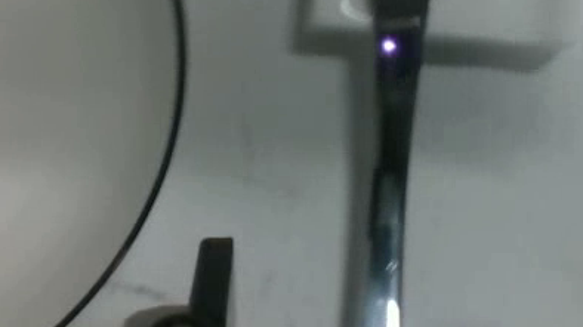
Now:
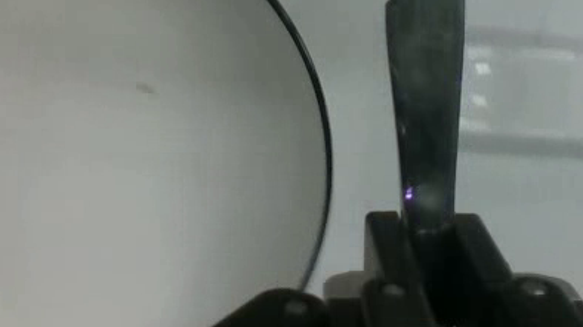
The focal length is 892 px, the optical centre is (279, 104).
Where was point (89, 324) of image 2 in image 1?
out of view
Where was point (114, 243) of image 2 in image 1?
out of view
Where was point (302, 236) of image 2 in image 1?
[154, 157]
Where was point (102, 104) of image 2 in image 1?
out of view
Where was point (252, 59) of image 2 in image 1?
out of view
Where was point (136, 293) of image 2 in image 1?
out of view
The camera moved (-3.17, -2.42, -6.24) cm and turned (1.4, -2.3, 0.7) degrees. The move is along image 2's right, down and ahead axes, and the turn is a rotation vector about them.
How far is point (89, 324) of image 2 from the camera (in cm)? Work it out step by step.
Same point in image 1: out of view, so can't triangulate
Depth by eye ≈ 31.5 cm
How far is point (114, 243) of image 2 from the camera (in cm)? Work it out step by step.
Same point in image 1: out of view, so can't triangulate
Depth by eye ≈ 31.6 cm
